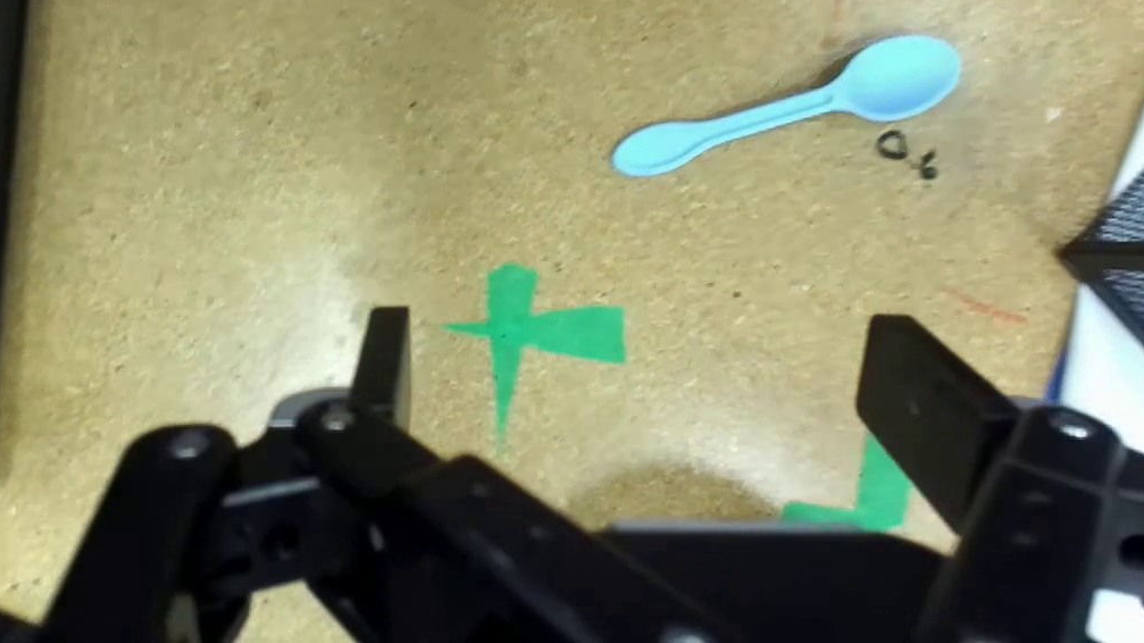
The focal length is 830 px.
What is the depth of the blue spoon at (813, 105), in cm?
33.2
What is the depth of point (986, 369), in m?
0.349
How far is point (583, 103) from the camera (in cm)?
33.7
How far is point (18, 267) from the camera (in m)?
0.323
